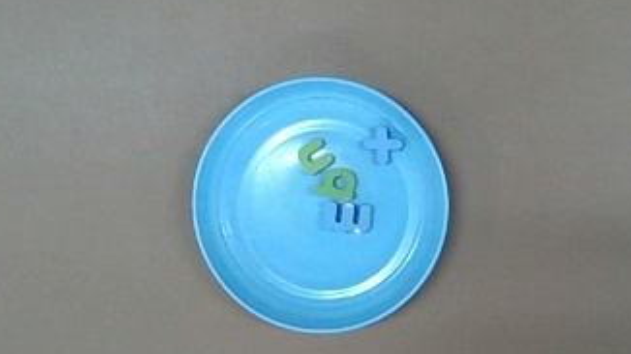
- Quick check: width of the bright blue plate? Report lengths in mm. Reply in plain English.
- Around 199 mm across.
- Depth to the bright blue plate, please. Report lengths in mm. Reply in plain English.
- The bright blue plate sits about 600 mm away.
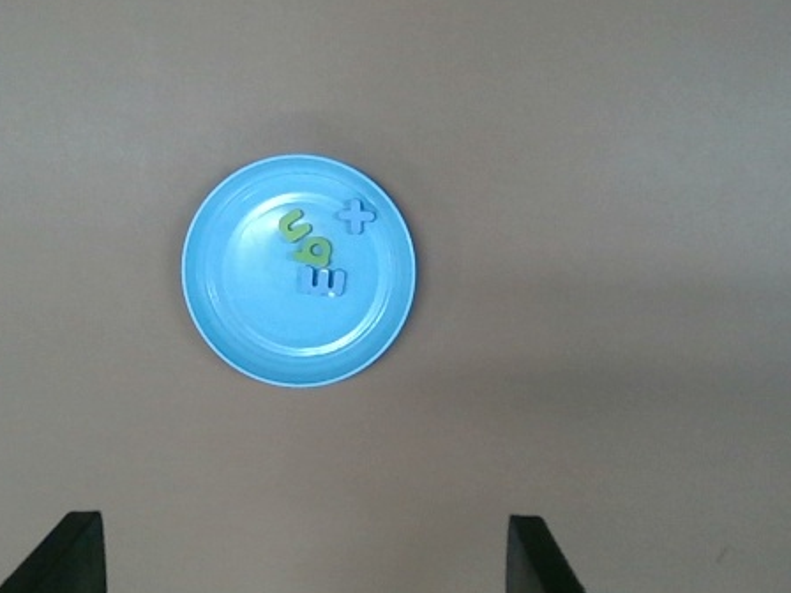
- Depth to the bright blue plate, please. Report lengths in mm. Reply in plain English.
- The bright blue plate sits about 601 mm away.
